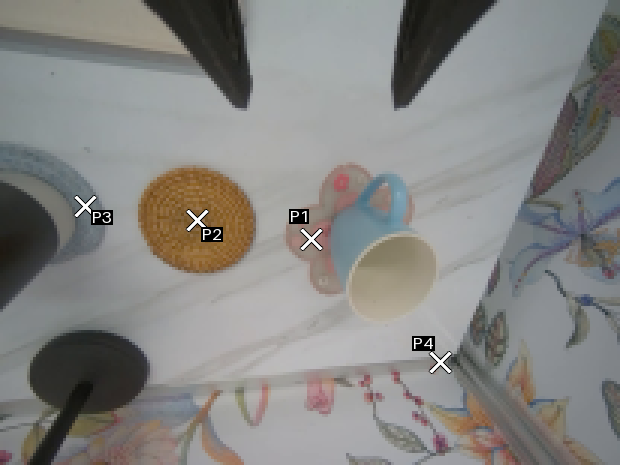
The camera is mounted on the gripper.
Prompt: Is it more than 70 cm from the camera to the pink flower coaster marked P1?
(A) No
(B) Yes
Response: (A) No

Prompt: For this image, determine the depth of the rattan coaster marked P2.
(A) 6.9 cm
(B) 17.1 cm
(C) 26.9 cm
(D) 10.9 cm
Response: (C) 26.9 cm

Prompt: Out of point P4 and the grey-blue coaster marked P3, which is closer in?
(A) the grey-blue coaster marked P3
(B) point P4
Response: (A) the grey-blue coaster marked P3

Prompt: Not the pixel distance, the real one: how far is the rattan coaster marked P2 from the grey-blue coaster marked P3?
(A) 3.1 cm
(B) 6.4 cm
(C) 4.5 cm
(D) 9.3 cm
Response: (D) 9.3 cm

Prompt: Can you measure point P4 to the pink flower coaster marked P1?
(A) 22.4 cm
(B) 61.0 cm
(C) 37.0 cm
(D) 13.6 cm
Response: (C) 37.0 cm

